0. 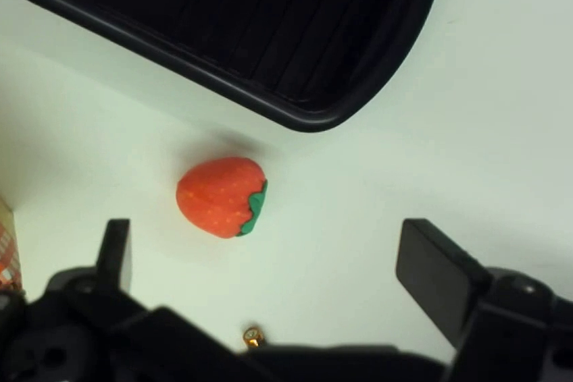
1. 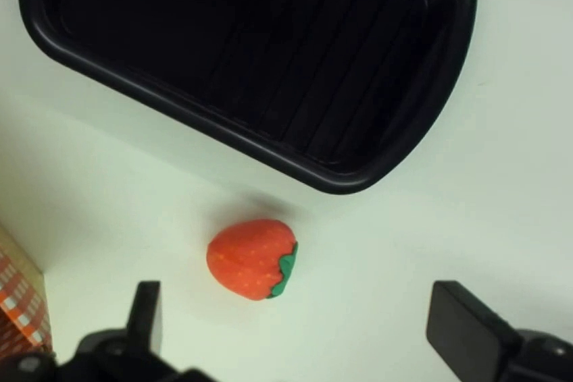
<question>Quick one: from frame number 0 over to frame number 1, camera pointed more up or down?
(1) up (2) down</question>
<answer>(1)</answer>
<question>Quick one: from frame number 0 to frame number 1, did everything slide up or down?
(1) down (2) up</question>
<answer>(1)</answer>
